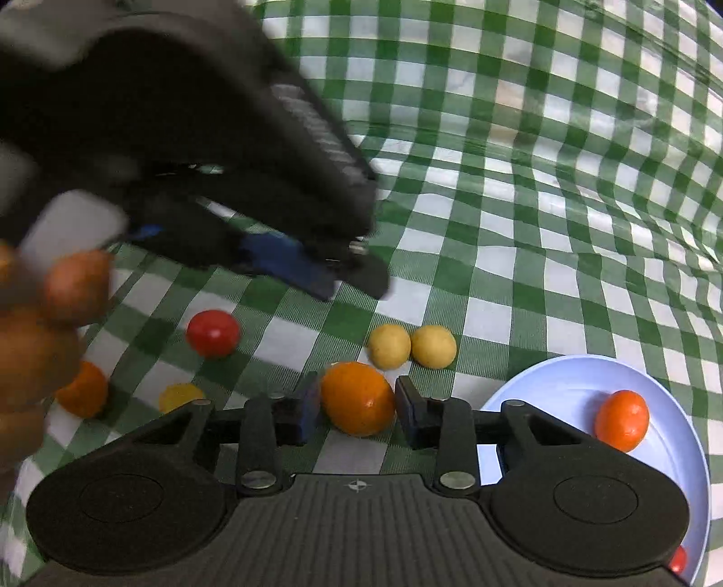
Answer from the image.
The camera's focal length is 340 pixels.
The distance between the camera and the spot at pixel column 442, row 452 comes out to 68 mm.
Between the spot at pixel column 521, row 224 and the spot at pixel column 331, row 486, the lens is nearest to the spot at pixel column 331, row 486.
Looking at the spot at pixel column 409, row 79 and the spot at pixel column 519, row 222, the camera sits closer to the spot at pixel column 519, row 222.
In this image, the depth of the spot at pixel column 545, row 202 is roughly 306 mm.
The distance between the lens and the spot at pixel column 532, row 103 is 310 mm.
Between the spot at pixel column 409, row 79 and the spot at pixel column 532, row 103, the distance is 152 mm.
